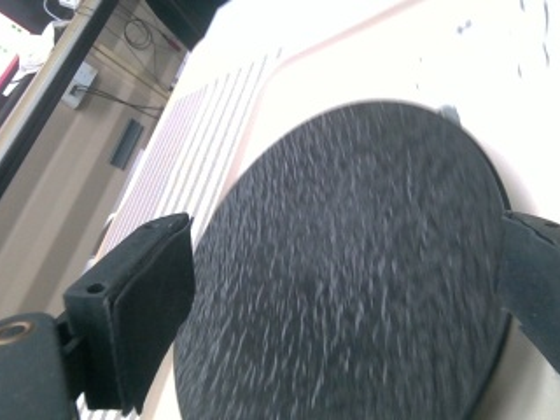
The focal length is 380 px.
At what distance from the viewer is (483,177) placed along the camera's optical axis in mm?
152

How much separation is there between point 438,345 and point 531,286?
0.06 m

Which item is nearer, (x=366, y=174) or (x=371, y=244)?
(x=371, y=244)

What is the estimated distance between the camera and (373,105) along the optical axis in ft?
0.71

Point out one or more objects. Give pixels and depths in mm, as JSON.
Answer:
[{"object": "plate", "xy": [343, 263], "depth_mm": 183}]

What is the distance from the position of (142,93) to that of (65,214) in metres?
0.57

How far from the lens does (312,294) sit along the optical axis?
188 mm

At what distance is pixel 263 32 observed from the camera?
1.456 ft

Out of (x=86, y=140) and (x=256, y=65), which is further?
(x=86, y=140)

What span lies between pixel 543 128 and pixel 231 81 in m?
0.35

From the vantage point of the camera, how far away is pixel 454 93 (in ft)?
0.67

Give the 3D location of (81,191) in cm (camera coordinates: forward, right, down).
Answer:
(144.1, -72.8, -6.8)

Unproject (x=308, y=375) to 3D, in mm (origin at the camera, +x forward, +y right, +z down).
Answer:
(169, 13, 74)

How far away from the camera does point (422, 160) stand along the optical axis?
176 mm

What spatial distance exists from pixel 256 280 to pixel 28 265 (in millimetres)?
1374

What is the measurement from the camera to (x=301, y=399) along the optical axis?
0.17 m

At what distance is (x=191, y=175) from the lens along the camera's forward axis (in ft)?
1.31

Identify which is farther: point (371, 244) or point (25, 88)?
point (25, 88)
